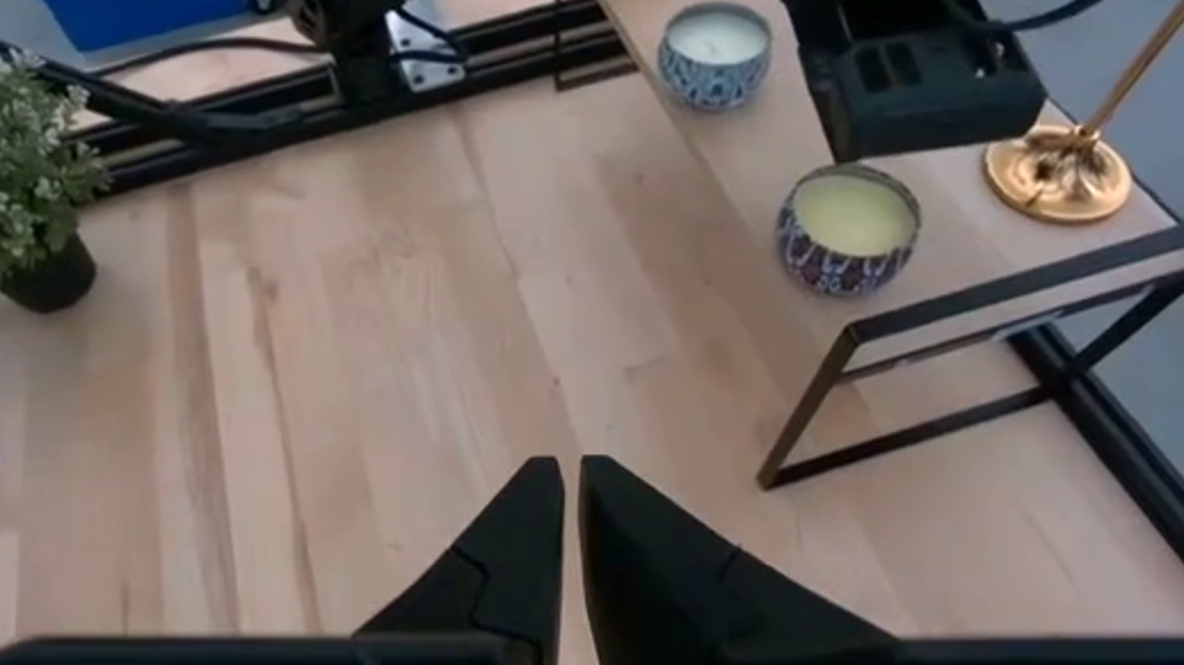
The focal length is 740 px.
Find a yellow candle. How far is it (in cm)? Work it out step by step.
Position in the image: (853, 215)
Endpoints: (796, 214), (910, 214)
Size in the image = 910 - 796 = 114 px
Real size ≈ 5.3 cm
Distance = focal length · real size / size in the image = 740 · 5.3 / 114 = 34.4 cm
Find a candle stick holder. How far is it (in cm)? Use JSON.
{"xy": [1057, 174], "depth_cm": 37.2}
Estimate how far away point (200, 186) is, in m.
0.65
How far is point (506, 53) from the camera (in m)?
0.68
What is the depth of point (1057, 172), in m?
0.37
